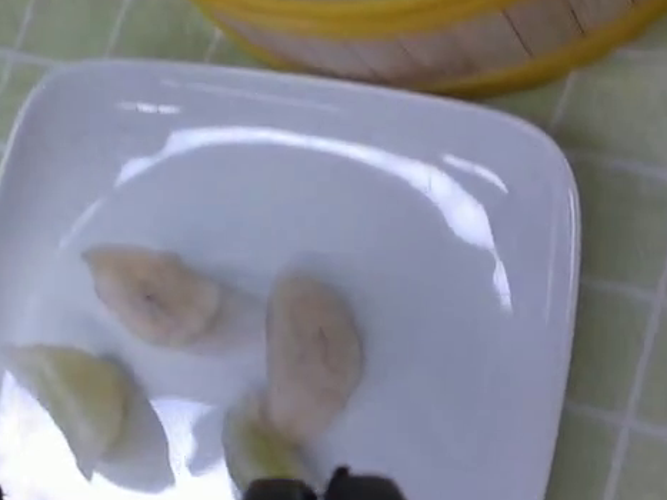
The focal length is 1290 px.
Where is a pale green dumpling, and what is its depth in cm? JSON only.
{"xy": [80, 382], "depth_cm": 46.7}
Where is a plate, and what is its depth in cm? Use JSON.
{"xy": [257, 170], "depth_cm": 47.5}
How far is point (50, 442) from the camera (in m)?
0.485
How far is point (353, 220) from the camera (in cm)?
45.4
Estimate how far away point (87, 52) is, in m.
0.534
